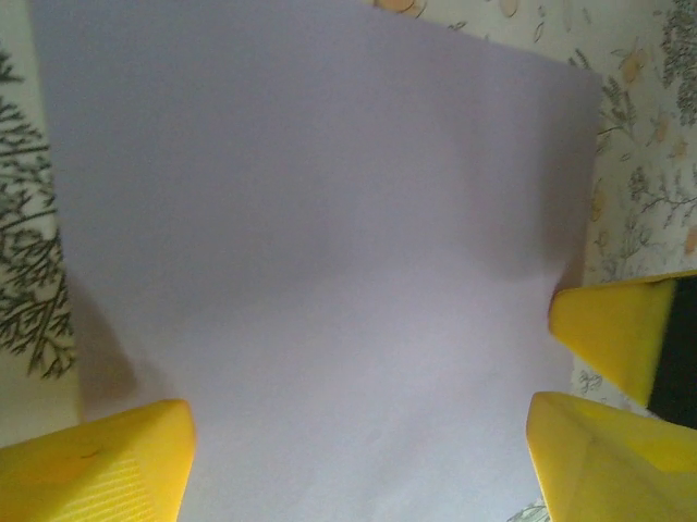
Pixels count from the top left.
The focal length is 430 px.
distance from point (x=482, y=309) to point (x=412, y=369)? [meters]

0.04 m

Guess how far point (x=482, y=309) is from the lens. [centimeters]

16 cm

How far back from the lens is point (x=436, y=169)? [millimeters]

131 mm

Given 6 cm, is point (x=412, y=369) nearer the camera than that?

No

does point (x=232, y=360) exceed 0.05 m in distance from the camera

Yes

